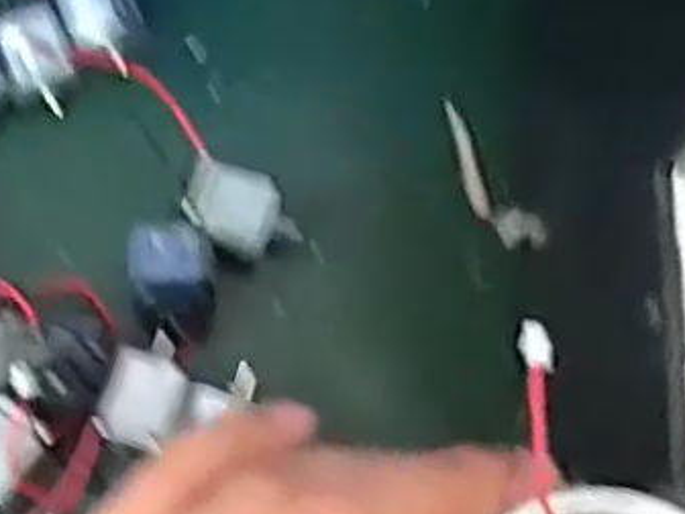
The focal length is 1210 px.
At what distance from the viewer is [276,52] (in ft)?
1.041

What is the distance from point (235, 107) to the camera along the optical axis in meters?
0.311

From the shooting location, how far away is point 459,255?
0.999 ft

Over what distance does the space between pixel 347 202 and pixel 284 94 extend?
0.109ft

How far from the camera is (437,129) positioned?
315 mm

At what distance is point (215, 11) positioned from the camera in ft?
1.039

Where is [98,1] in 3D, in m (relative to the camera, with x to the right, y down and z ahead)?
(-0.059, -0.063, 0.291)

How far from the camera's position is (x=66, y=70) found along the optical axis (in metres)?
0.291

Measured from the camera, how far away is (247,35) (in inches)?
12.48

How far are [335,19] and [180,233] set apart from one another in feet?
0.263

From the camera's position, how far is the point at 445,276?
0.302 m

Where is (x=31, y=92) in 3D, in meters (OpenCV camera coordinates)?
(-0.076, -0.041, 0.290)

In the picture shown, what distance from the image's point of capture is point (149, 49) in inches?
12.07

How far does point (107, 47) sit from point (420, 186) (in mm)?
85

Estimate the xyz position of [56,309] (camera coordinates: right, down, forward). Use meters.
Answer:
(-0.066, 0.012, 0.274)

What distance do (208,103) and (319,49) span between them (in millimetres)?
33
